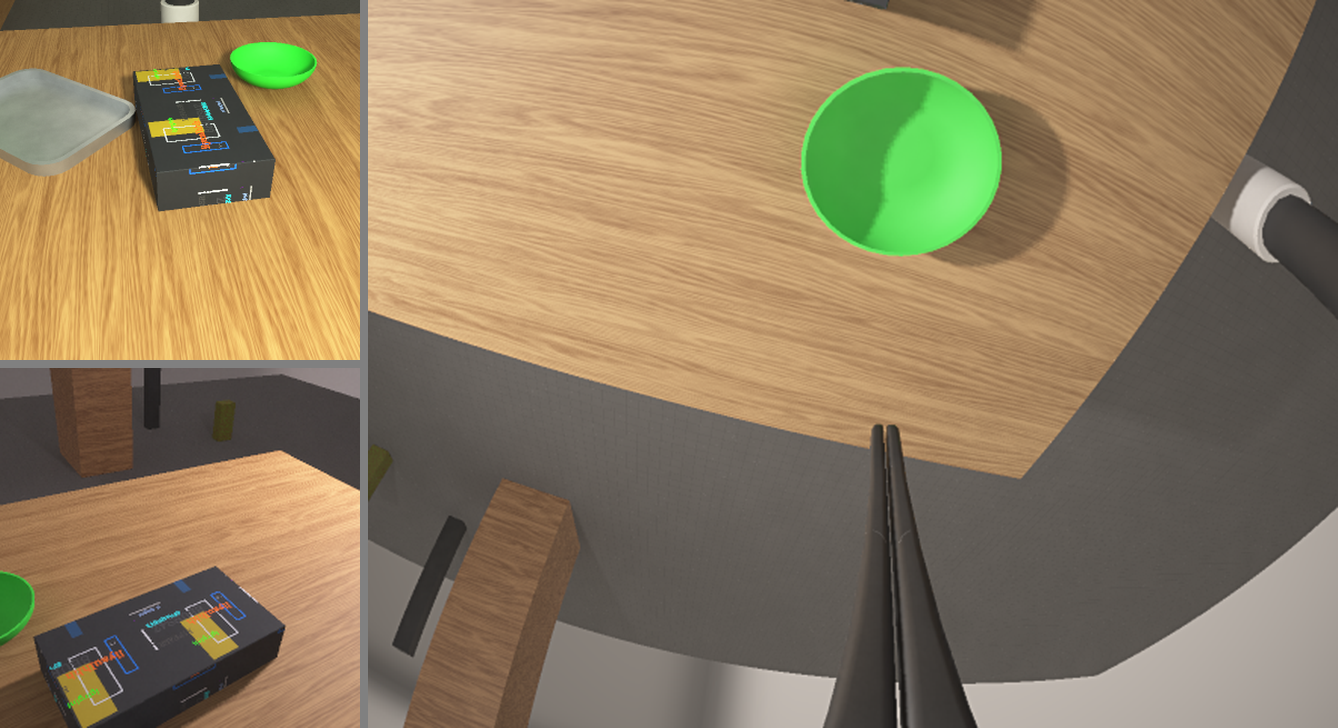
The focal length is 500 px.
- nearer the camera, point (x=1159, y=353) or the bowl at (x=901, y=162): bowl at (x=901, y=162)
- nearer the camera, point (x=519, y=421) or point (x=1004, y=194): point (x=1004, y=194)
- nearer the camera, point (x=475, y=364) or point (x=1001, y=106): point (x=1001, y=106)
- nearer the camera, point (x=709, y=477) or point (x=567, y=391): point (x=567, y=391)
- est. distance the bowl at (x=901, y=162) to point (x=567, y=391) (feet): 5.7
